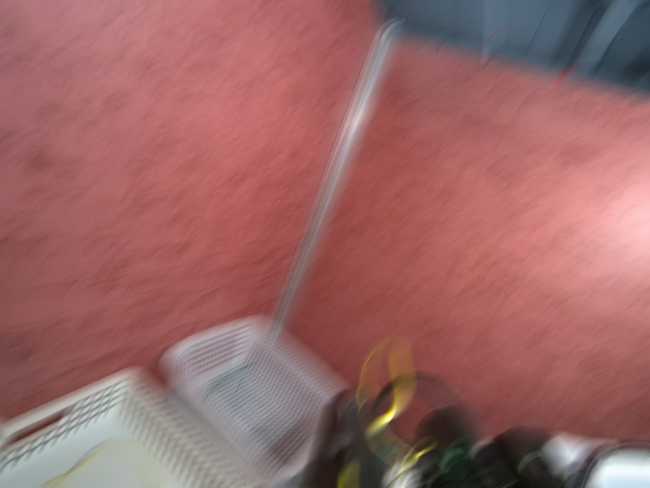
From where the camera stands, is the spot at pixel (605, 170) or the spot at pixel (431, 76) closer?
the spot at pixel (605, 170)

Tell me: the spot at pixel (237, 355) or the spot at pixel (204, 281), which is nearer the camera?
the spot at pixel (204, 281)

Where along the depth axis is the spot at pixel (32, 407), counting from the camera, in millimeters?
458 mm

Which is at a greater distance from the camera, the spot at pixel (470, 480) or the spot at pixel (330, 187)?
the spot at pixel (330, 187)

